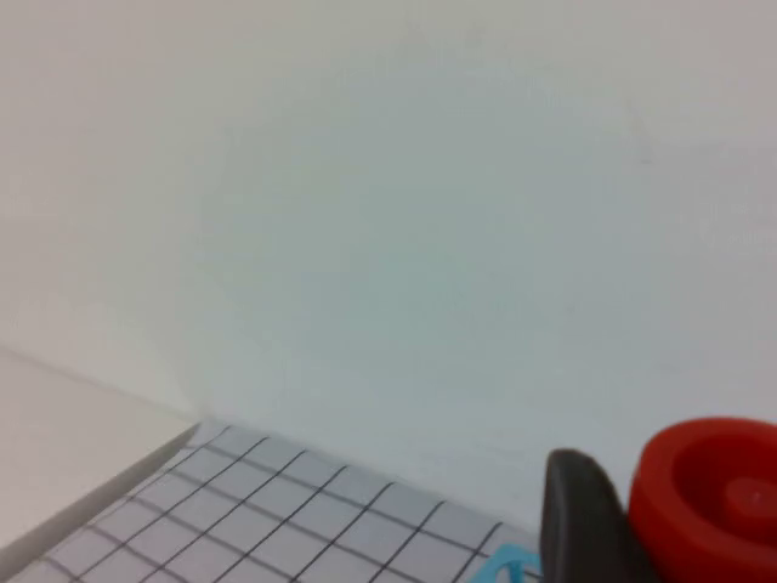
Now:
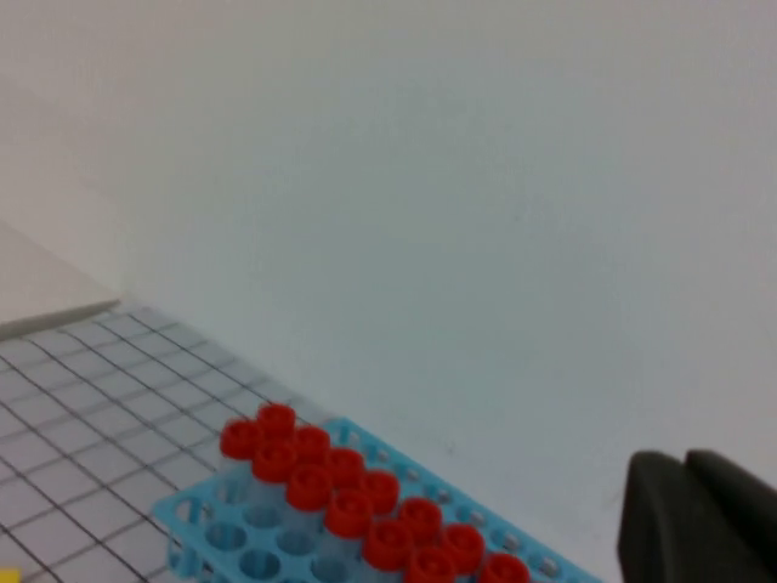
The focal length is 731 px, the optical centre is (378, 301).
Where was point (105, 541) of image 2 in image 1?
out of view
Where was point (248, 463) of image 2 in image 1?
out of view
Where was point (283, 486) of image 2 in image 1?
out of view
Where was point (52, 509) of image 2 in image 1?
out of view
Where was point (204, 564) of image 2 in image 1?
out of view
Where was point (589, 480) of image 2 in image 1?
out of view
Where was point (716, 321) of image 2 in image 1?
out of view
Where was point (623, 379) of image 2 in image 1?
out of view
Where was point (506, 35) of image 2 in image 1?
out of view
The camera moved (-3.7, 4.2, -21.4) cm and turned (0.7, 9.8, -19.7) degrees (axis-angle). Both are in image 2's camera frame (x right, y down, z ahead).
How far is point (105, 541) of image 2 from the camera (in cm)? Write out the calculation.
Match in image 1: out of view, so can't triangulate
Depth: about 50.6 cm
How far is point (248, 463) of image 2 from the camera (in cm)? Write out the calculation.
Match in image 1: out of view, so can't triangulate
Depth: about 48.6 cm
